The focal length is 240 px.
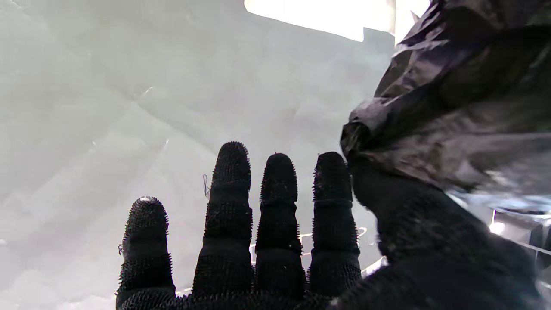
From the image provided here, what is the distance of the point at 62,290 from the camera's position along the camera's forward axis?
1.041 feet

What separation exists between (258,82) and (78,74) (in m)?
0.272

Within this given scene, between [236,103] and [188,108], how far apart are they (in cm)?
8.7

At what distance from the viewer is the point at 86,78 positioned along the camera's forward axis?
0.314 meters

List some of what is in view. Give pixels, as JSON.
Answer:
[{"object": "bag", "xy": [451, 111]}]

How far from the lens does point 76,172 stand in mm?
316

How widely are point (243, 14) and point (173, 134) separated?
24.8 centimetres

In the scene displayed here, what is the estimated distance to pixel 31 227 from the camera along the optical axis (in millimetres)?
296

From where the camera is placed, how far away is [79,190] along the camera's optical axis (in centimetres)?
31.9

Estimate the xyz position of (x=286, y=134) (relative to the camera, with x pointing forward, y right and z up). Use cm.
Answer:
(48.1, 3.4, 4.9)

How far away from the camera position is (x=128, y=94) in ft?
1.111

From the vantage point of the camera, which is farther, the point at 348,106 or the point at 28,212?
the point at 348,106

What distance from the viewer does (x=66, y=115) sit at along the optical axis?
30.6 centimetres

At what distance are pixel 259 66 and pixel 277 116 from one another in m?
0.100

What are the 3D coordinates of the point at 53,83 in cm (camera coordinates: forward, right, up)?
(29.9, -27.9, 9.6)

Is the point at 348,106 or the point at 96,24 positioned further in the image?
the point at 348,106

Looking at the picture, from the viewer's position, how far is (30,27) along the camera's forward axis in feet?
0.938

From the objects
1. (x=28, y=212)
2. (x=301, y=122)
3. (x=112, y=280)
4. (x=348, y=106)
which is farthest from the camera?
(x=348, y=106)
